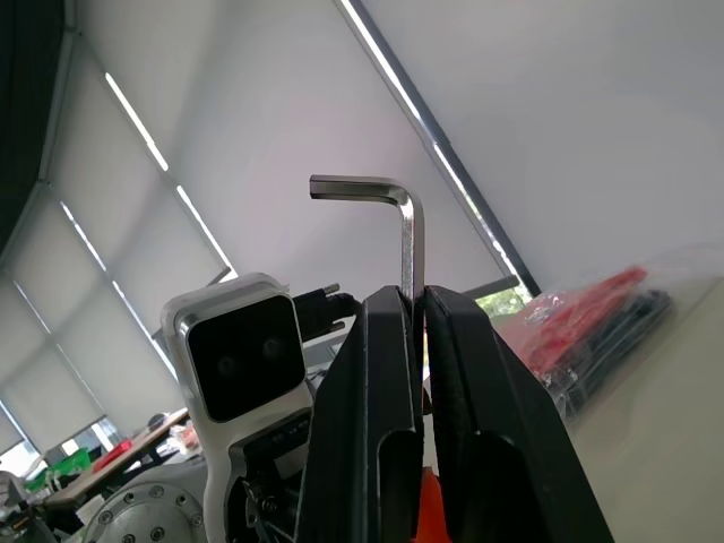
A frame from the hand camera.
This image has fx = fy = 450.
Question: Farther one, point (415, 485) or the loose hex key at (410, 232)? Tell me briefly.
Answer: The loose hex key at (410, 232), I'd say.

Question: is point (467, 171) closer than 60 inches to the camera
Answer yes or no.
Answer: Yes.

Question: Is the camera more than 49 inches away from point (510, 50)? Answer yes or no.
Answer: No.

Question: what depth is point (215, 508) at
Round it. Tell me briefly.
Answer: I'd say 6 inches.

Question: What distance is there between point (510, 50) and the loose hex key at (410, 232)? Round it. Tell me briefly.
Answer: Just about 34 inches.

Question: Could you estimate how far point (570, 225) is from the camera? Round it. Tell me briefly.
Answer: 35 inches or so.

